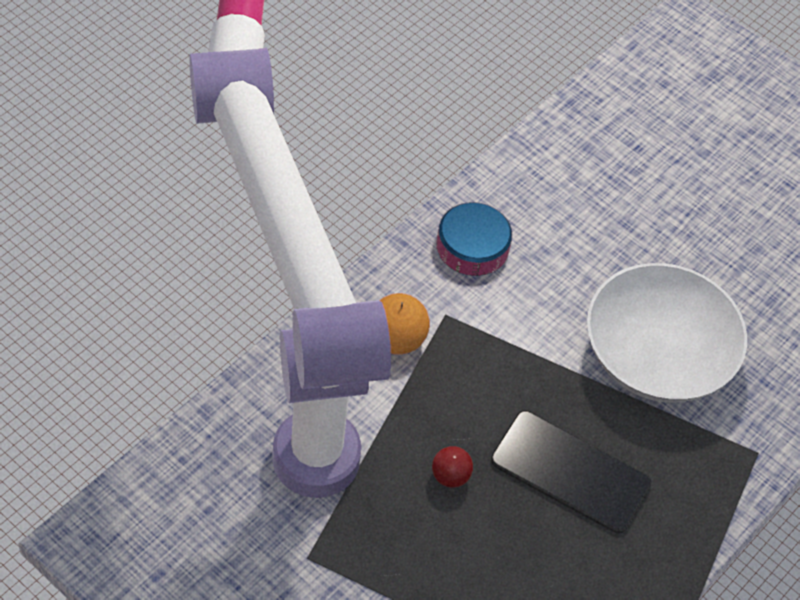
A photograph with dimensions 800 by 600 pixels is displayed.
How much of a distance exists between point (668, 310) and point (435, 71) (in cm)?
115.4

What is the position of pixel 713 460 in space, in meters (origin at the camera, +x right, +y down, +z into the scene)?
(0.337, 0.172, 1.827)

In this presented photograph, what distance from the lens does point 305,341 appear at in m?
1.446

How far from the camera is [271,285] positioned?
2.691 metres

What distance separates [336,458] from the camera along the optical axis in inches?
68.87

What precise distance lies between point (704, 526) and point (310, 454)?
1.383 feet

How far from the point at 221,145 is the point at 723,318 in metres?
1.189

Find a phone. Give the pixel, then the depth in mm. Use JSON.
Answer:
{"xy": [571, 471], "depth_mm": 1796}

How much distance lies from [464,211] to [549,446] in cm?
30.3

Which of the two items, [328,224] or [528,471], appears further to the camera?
[328,224]

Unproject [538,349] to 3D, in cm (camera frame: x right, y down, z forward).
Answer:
(15.4, 5.5, 189.1)

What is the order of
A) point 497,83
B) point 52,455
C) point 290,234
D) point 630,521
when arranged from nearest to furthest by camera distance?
point 290,234, point 630,521, point 52,455, point 497,83

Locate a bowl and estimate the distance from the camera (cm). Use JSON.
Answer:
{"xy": [666, 332], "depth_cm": 191.2}

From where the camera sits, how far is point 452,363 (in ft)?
6.133

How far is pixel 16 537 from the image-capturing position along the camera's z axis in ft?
7.925

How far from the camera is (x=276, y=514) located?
5.749 ft

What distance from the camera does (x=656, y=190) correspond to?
6.661 feet

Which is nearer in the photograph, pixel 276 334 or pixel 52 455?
pixel 276 334

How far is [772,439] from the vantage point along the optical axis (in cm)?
185.0
